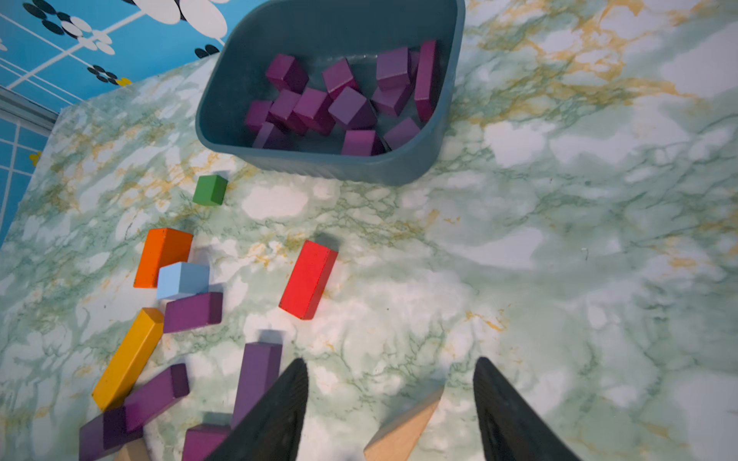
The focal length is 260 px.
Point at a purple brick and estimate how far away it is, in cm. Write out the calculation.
Location: (150, 400)
Edges: (145, 383), (165, 410)
Span in the image = sqrt((165 - 145)^2 + (410 - 383)^2) = 34 px
True span: about 3.2 cm
Depth = focal length * true span / span in the image = 260 * 3.2 / 34 = 24.5 cm
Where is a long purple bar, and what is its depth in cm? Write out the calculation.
Location: (190, 312)
Edges: (164, 318), (222, 306)
Span in the image = sqrt((222 - 164)^2 + (318 - 306)^2) = 59 px
True span: about 6.0 cm
Depth = focal length * true span / span in the image = 260 * 6.0 / 59 = 26.4 cm
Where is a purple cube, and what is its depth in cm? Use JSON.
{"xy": [285, 74], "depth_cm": 28.3}
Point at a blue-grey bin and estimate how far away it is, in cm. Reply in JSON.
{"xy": [321, 31], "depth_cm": 27.4}
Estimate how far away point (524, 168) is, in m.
0.212
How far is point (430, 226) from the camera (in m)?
0.220
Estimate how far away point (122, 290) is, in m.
0.306
